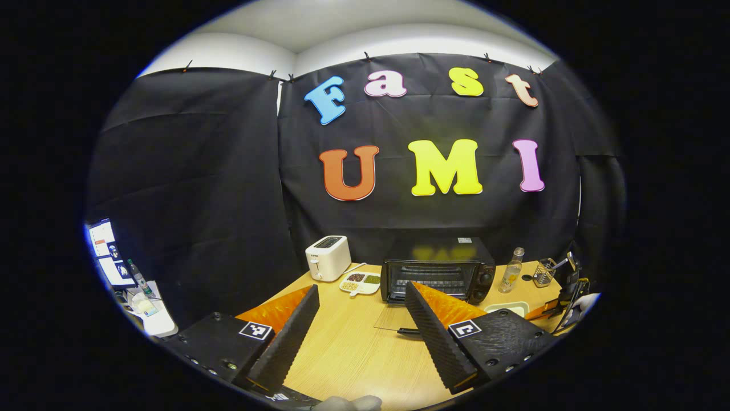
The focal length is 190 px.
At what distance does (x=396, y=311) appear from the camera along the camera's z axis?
0.455 metres

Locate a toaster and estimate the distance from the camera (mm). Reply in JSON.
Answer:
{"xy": [328, 258], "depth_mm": 627}

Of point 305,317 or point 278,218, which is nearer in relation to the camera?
point 305,317

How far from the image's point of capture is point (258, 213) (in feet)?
2.638

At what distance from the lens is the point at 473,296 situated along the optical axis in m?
0.385

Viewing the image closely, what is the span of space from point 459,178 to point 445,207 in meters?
0.167

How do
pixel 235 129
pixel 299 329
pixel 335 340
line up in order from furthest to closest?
1. pixel 235 129
2. pixel 335 340
3. pixel 299 329

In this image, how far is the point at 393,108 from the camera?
77.5 cm

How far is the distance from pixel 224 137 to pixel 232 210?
1.365 feet

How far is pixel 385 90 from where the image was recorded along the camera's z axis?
771 millimetres

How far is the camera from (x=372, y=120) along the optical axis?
0.811 metres

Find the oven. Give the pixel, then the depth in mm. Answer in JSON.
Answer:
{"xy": [437, 278], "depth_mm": 532}

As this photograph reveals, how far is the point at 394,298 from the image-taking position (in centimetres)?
48.5

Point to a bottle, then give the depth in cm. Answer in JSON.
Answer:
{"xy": [511, 270], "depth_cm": 39.3}

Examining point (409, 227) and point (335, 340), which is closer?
point (335, 340)

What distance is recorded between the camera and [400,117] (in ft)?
2.544

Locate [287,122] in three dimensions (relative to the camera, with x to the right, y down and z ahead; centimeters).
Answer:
(-43.9, -55.7, 86.5)

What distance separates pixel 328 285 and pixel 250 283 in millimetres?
488

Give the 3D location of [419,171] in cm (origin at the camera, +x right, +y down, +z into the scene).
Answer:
(24.9, -19.1, 78.2)

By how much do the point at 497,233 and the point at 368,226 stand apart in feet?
2.059
